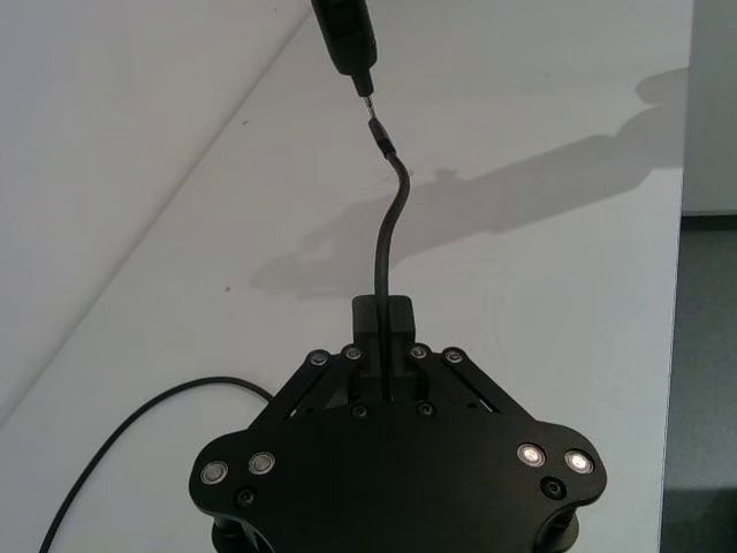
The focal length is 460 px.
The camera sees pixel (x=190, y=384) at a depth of 334 mm.
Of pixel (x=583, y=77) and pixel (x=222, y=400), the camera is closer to pixel (x=222, y=400).
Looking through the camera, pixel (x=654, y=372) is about 262 mm away.
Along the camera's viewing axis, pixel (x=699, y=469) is 828 mm out.
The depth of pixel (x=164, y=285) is 421 mm.
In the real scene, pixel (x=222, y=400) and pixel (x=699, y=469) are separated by 914 mm, point to point.
